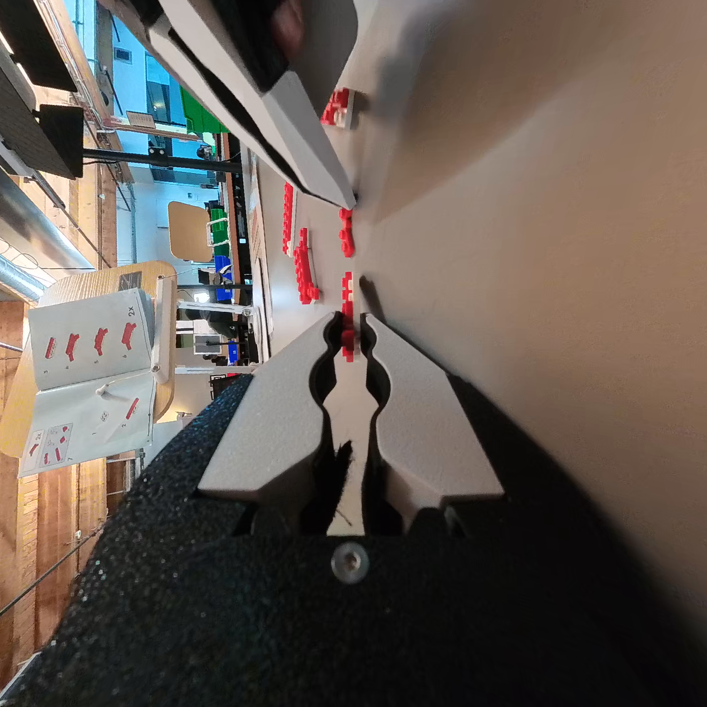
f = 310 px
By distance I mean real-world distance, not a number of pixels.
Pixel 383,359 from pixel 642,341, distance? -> 6.2 centimeters
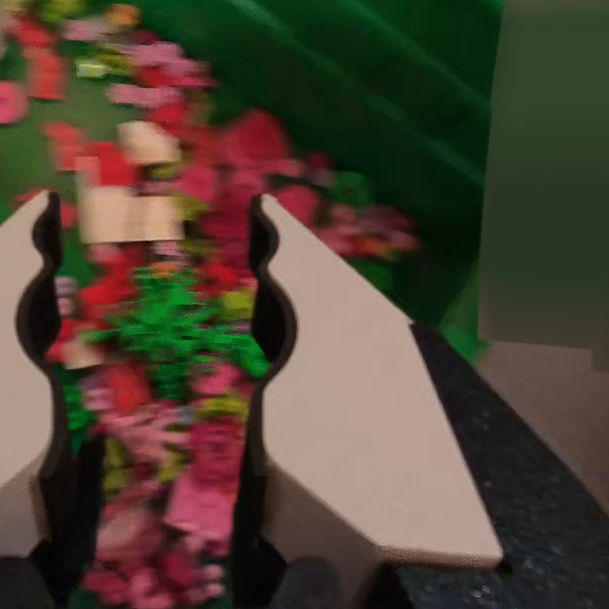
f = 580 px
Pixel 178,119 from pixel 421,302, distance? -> 11.0 centimeters
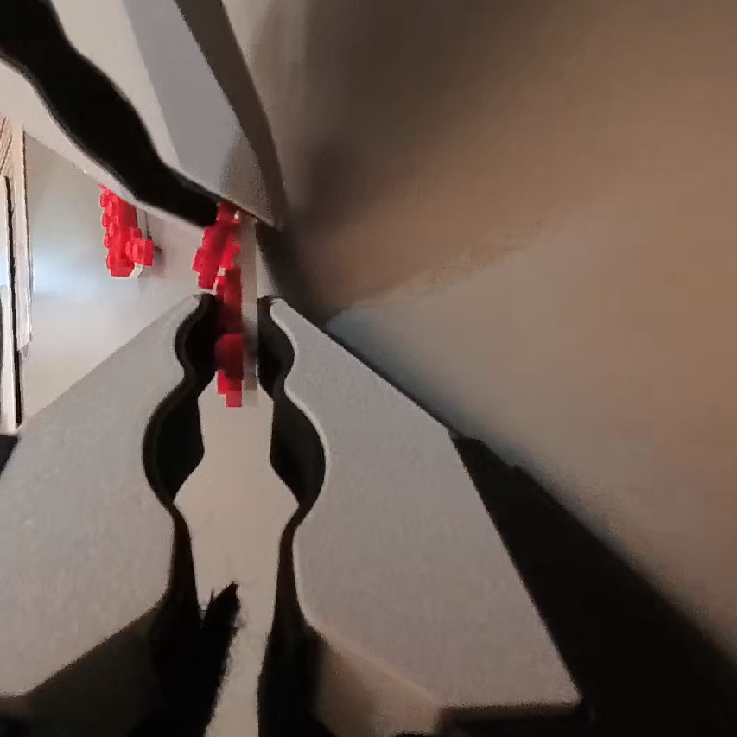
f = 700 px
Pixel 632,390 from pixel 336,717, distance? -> 5.0 centimeters
